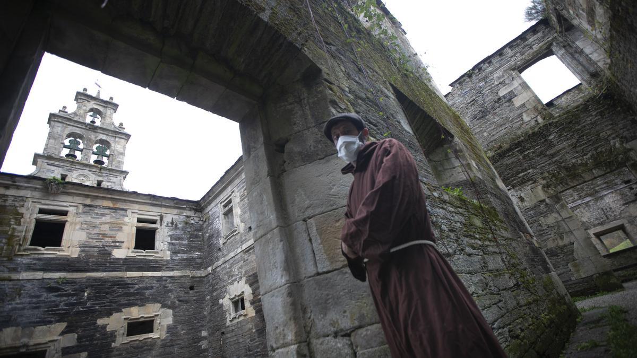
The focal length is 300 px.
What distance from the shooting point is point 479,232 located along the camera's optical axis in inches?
139

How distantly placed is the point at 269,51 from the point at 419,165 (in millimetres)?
2141

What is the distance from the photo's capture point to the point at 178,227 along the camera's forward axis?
13867 millimetres

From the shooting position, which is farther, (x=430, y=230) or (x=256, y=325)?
(x=256, y=325)

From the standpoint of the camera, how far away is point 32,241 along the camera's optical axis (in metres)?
11.4

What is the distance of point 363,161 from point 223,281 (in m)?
12.1

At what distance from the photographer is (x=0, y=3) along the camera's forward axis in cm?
170

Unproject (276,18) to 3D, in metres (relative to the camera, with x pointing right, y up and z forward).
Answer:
(-0.38, 1.42, 2.63)

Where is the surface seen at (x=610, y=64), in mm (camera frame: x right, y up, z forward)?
(6926, 2705, 7016)

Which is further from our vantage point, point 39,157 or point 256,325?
point 39,157

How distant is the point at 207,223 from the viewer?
14352 millimetres

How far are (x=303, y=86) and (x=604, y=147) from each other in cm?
940

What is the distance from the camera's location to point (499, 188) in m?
5.91

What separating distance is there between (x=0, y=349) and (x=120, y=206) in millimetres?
5614

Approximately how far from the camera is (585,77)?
9.41m

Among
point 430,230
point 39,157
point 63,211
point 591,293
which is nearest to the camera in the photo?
point 430,230

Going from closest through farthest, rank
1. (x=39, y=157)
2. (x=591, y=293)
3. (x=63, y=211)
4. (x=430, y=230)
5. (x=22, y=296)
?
(x=430, y=230)
(x=591, y=293)
(x=22, y=296)
(x=63, y=211)
(x=39, y=157)

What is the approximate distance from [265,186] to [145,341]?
453 inches

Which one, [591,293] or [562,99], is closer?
[591,293]

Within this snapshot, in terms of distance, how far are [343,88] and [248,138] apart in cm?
116

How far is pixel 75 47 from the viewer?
2.29 metres

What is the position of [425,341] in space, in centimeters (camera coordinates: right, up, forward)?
(44, -66, 121)

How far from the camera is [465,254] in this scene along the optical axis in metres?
2.84
